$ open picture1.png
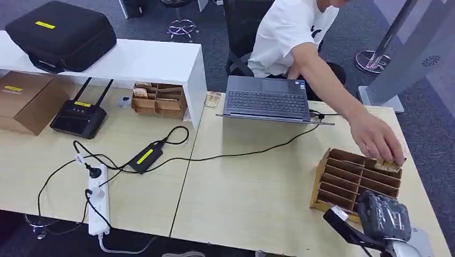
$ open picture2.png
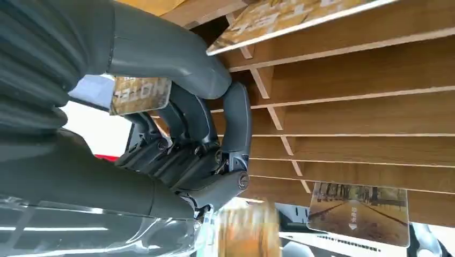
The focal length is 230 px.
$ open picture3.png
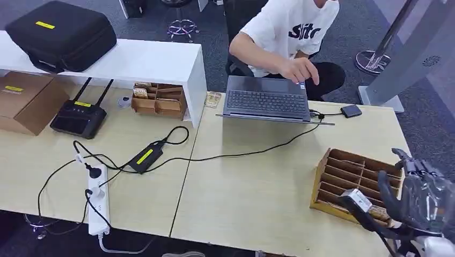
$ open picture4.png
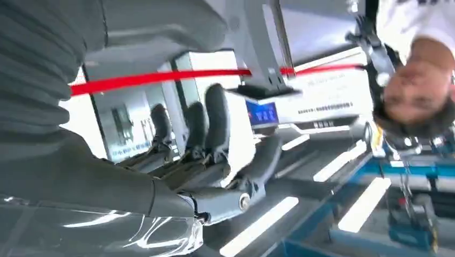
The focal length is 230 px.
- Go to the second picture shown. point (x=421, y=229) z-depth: 141 centimeters
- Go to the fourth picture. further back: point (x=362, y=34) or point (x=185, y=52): Point (x=185, y=52)
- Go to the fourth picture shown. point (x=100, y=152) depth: 300 centimeters
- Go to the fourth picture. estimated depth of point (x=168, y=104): 418 centimeters
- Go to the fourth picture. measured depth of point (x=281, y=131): 896 centimeters
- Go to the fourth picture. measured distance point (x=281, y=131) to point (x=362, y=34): 744 centimeters
